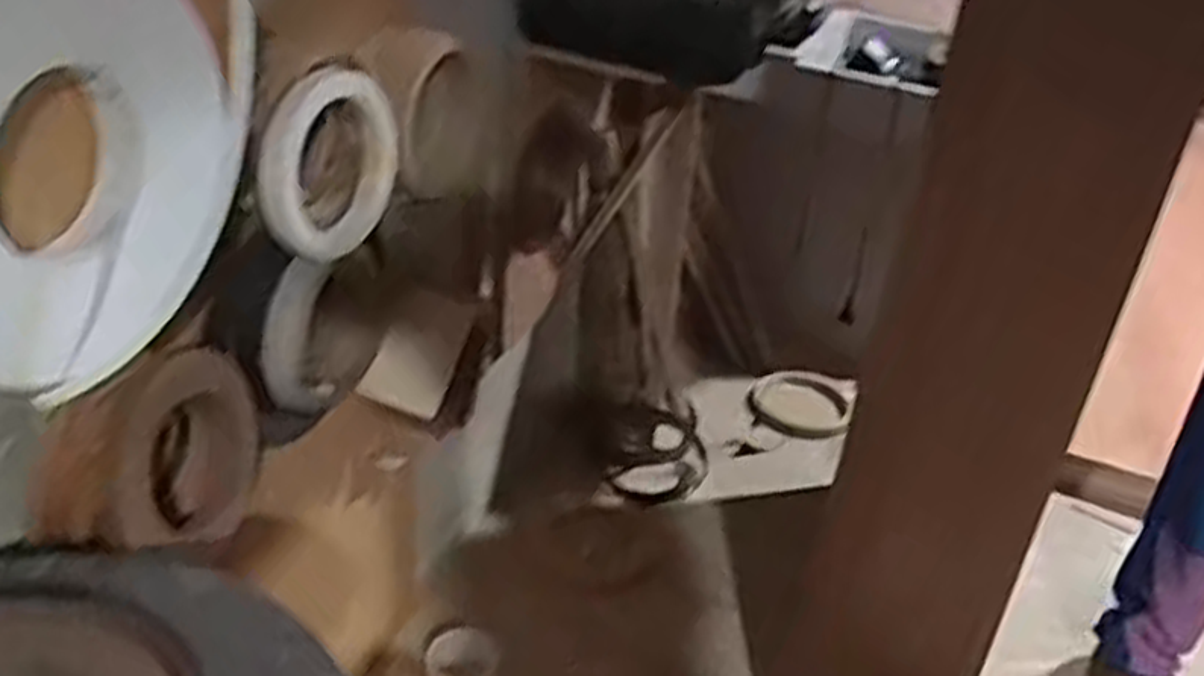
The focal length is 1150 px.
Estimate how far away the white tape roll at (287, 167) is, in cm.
119.8
